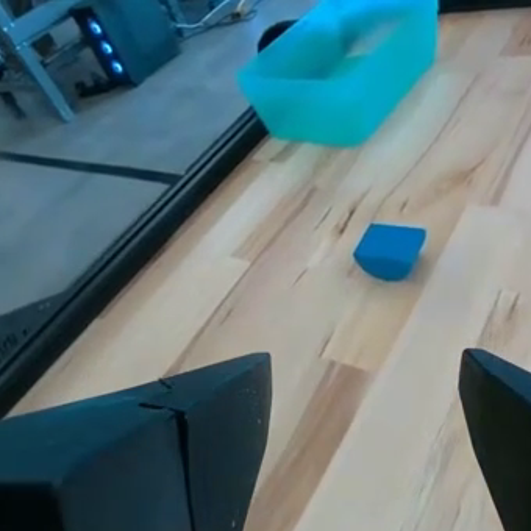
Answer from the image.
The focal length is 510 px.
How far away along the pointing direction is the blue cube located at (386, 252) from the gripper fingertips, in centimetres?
approximately 21 cm
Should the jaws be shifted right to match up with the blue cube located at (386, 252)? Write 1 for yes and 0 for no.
1
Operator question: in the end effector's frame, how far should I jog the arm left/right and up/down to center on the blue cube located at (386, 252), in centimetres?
right by 3 cm, then down by 3 cm
